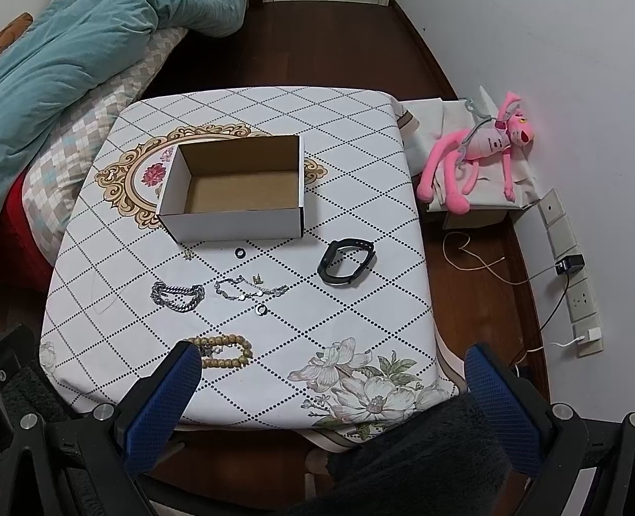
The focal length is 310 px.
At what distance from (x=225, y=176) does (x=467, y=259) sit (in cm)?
76.2

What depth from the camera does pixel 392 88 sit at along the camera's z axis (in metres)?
1.26

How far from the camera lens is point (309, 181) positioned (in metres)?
0.45

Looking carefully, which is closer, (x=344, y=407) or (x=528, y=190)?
(x=344, y=407)

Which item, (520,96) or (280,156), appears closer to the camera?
(280,156)

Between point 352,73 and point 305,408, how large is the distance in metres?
1.44

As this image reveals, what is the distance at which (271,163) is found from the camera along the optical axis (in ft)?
1.45

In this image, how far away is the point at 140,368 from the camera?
33.1 cm

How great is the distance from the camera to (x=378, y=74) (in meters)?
1.31

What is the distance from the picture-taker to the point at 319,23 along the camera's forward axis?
1.56 m

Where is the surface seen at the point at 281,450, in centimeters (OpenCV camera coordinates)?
(-9.3, 47.3, 66.6)

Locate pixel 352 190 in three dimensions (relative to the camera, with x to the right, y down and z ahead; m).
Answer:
(0.051, -0.097, 0.447)

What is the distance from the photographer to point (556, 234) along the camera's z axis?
651 mm

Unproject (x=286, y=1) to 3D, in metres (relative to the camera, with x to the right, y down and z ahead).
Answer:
(-0.261, -1.910, 1.752)

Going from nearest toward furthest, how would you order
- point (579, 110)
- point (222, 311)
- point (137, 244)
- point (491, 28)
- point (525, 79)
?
point (222, 311) < point (137, 244) < point (579, 110) < point (525, 79) < point (491, 28)

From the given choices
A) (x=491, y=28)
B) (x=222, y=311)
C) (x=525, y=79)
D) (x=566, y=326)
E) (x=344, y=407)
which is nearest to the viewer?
(x=344, y=407)

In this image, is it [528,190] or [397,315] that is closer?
[397,315]

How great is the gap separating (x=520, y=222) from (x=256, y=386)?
881mm

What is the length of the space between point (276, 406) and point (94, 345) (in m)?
0.26

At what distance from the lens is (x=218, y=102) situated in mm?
531

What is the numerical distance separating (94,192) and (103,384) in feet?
1.06

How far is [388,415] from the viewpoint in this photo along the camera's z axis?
1.051ft

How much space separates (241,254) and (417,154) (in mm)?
645
